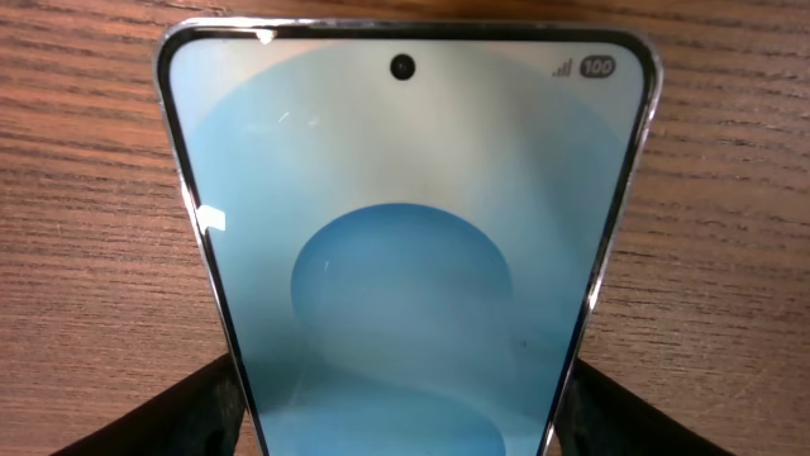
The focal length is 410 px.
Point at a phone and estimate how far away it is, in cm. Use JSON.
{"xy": [406, 152], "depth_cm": 6.2}
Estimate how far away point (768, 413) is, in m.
0.10
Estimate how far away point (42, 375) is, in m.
0.10
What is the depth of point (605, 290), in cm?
8.5
